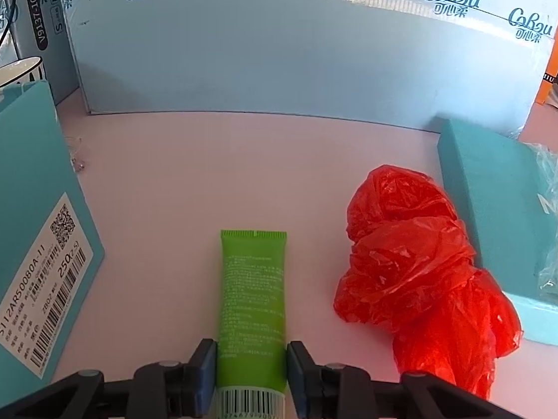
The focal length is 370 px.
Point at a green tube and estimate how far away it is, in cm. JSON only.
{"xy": [251, 360], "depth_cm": 12.8}
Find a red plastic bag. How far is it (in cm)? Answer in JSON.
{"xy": [412, 281], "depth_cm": 12.4}
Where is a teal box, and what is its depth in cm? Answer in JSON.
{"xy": [497, 187], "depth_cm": 21.9}
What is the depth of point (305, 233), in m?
0.233
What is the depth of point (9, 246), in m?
0.128
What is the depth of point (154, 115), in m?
0.339
